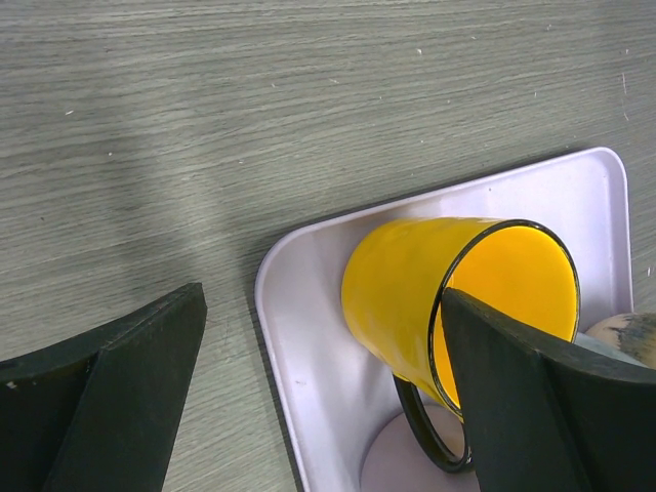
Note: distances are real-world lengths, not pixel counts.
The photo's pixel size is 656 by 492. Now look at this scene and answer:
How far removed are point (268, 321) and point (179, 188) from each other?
8.0 centimetres

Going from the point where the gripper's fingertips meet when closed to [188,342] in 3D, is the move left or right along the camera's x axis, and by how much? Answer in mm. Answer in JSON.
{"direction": "left", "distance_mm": 43}

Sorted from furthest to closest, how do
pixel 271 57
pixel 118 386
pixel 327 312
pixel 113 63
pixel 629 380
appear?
pixel 327 312 → pixel 271 57 → pixel 113 63 → pixel 118 386 → pixel 629 380

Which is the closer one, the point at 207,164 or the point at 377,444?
the point at 207,164

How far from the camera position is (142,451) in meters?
0.10

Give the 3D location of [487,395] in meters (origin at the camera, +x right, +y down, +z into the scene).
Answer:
(0.043, 0.040, 0.107)

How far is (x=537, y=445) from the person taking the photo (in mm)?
82

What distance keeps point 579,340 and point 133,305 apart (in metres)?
0.25

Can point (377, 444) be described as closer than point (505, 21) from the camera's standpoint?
Yes

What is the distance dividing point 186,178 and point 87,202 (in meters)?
0.04

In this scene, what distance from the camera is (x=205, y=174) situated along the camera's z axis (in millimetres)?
193

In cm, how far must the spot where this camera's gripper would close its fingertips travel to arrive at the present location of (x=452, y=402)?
6.7

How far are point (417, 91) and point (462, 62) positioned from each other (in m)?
0.04

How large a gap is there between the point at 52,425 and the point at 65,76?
15.6 centimetres

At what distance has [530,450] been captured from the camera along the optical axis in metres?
0.09

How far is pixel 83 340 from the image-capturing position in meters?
0.09

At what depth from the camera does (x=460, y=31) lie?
0.25 meters

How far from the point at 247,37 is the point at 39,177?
0.372ft

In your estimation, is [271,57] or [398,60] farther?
[398,60]

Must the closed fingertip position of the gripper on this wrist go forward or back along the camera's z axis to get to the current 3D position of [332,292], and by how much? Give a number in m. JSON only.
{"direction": "forward", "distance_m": 0.076}

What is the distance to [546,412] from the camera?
7.8 cm

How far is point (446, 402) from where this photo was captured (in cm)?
15.4

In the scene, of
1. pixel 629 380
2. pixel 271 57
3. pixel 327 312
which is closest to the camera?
pixel 629 380

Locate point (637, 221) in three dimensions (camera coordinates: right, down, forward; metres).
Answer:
(0.272, -0.023, 0.350)

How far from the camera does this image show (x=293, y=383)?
221 millimetres

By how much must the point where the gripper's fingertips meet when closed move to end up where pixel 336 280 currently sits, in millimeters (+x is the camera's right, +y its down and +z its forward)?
(7, 1, 76)

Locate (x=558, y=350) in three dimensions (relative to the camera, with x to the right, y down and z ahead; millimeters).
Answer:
(51, 23, 88)
